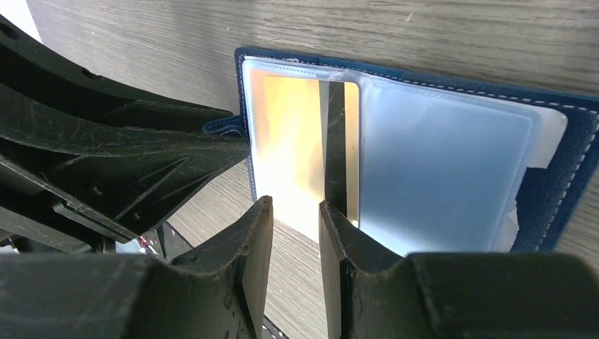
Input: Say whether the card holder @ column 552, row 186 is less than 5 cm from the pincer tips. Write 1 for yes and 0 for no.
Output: 0
